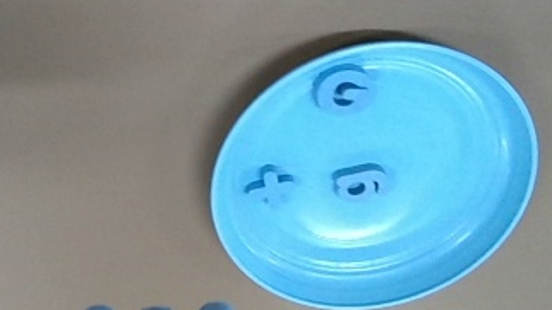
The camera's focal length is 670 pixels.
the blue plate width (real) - 196 mm.
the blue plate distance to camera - 415 mm.
